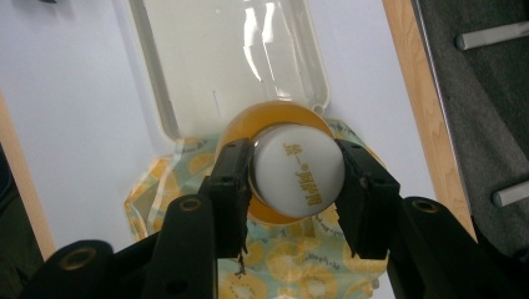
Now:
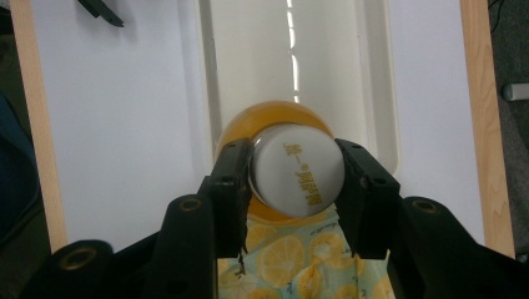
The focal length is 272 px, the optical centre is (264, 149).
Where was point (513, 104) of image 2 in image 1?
[467, 52]
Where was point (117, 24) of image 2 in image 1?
[50, 1]
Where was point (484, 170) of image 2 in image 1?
[419, 96]
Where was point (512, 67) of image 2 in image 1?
[461, 19]
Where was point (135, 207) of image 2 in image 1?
[98, 167]
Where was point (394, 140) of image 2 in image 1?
[323, 72]
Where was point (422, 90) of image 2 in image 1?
[346, 29]
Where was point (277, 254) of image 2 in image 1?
hidden
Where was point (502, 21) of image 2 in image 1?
out of view
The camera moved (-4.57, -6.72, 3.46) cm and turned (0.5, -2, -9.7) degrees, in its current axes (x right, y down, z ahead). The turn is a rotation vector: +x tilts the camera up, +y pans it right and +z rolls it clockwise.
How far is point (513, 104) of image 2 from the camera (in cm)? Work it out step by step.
Same point in image 1: (467, 52)
Lens distortion: small
Without the rotation = (467, 52) rotated by (-0.5, 2, 9.7) degrees = (495, 89)
Parallax in x = 495 - 513 = -18 px
Pixels from centre = 495 - 264 = 231 px
Depth = (focal length · move right - pixels from centre · move ahead) / parallax = (272 · (-4.57) - 231 · 3.46) / (-18) = (-1243.04 - 799.26) / (-18) = -2042.3 / (-18) = 113.5 cm
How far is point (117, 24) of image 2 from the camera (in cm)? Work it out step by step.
Same point in image 1: (50, 1)
Lens distortion: small
Without the rotation = (50, 1) rotated by (-0.5, 2, 9.7) degrees = (93, -24)
Parallax in y = -24 - 24 = -48 px
Pixels from centre = -24 - 149 = -173 px
Depth = (focal length · move down - pixels from centre · move ahead) / parallax = (272 · (-6.72) - (-173) · 3.46) / (-48) = (-1827.84 - (-598.58)) / (-48) = -1229.26 / (-48) = 25.6 cm
